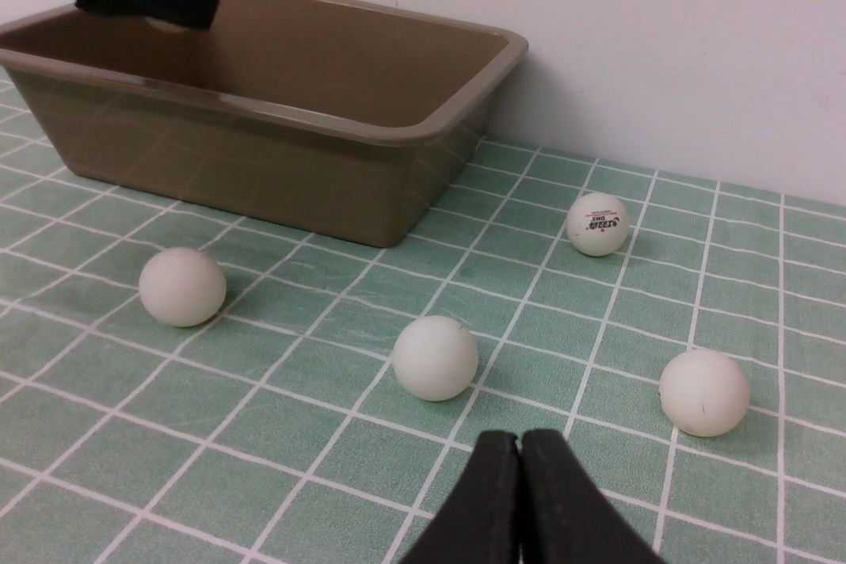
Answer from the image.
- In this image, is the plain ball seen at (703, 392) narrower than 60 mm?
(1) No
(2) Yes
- 2
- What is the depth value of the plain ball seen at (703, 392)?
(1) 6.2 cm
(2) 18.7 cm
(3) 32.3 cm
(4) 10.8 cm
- 3
